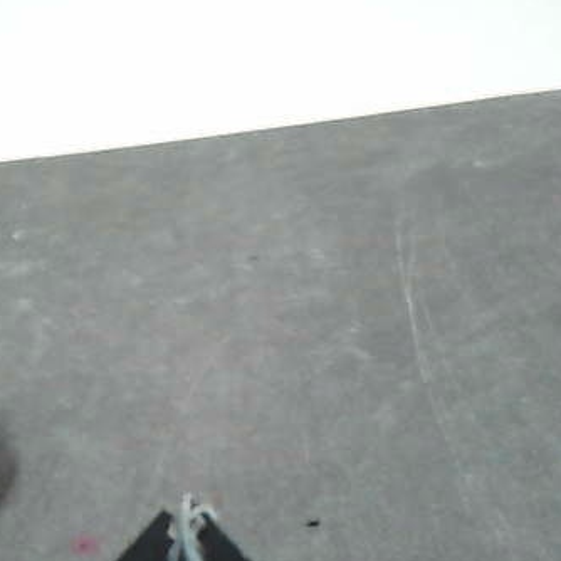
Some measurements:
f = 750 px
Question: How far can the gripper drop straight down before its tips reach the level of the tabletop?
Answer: 0.119 metres

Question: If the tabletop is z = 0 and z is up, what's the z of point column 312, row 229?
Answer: 0.000 metres

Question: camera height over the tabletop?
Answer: 0.215 metres

